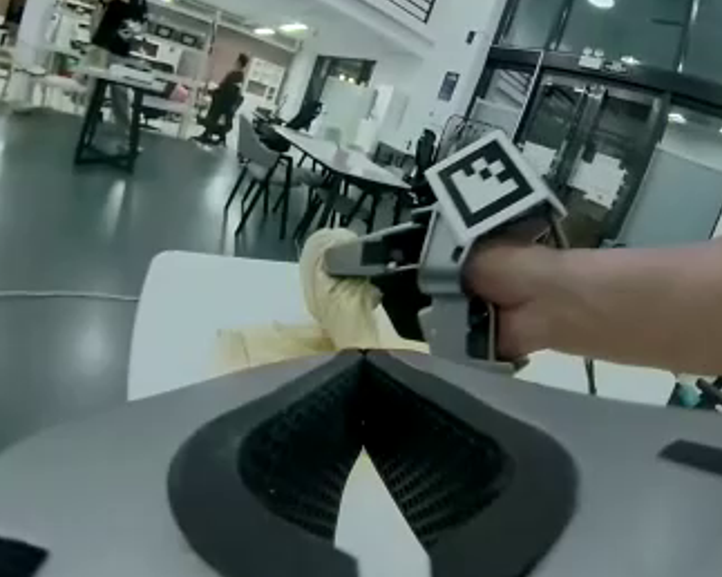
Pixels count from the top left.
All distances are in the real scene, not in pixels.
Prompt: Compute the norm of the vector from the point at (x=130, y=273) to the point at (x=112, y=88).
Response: Around 85 in.

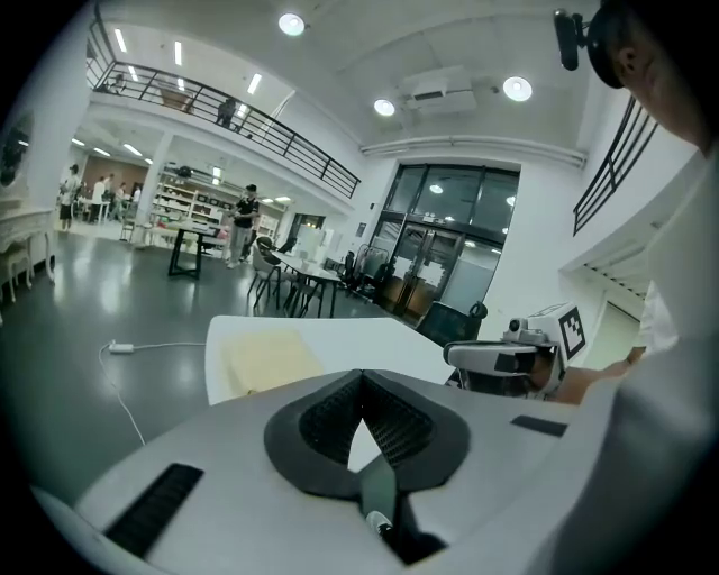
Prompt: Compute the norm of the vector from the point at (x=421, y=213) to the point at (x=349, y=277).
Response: Around 108 in.

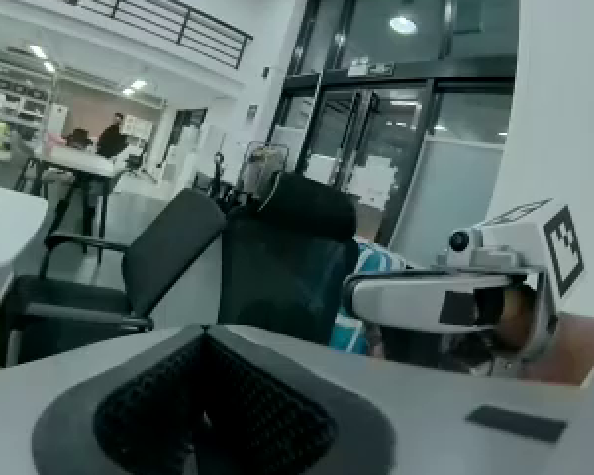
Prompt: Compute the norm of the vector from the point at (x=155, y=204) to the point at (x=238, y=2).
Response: Around 176 in.

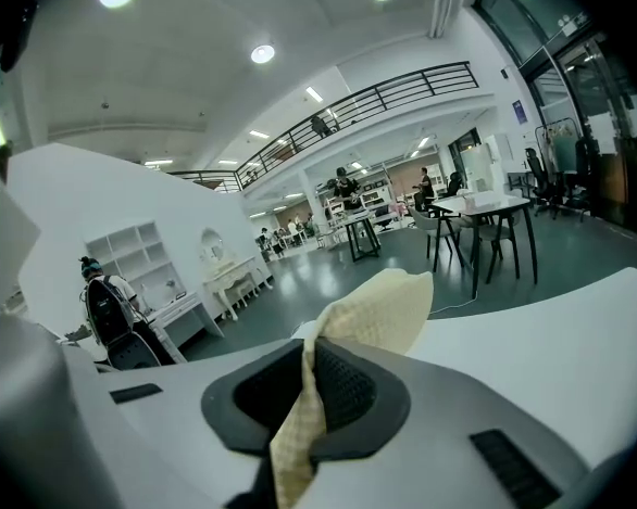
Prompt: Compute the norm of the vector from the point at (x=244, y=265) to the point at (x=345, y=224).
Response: Around 77 in.

